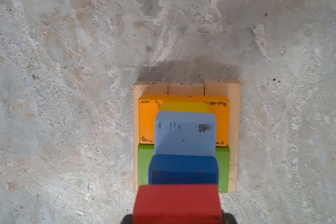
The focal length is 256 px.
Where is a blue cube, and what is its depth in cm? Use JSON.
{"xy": [184, 169], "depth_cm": 11.0}
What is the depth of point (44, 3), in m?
0.18
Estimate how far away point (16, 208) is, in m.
0.21
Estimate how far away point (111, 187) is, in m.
0.21
